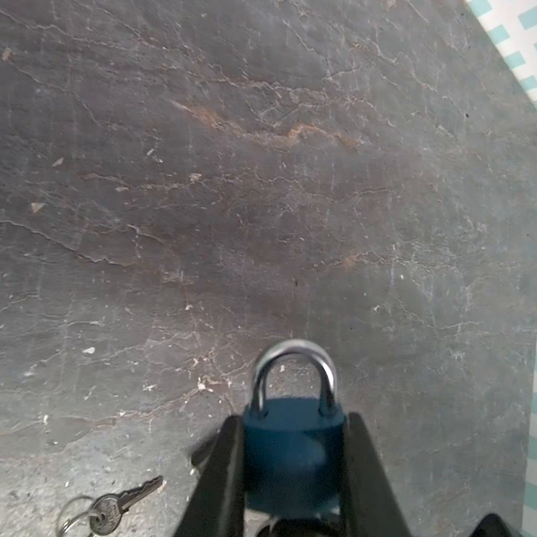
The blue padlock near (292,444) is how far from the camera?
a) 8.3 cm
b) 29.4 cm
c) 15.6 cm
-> a)
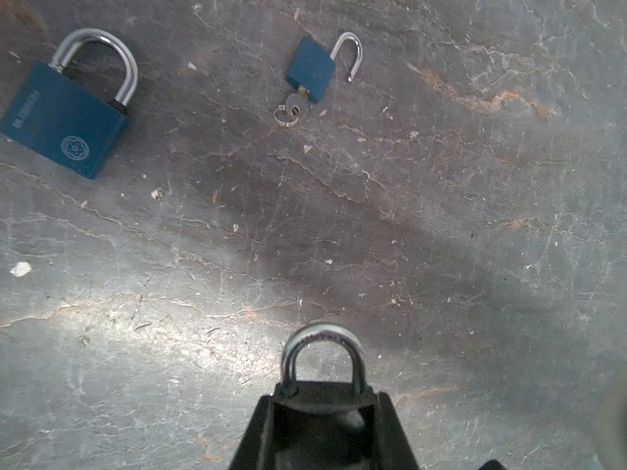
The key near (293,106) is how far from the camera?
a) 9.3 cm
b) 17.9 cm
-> b)
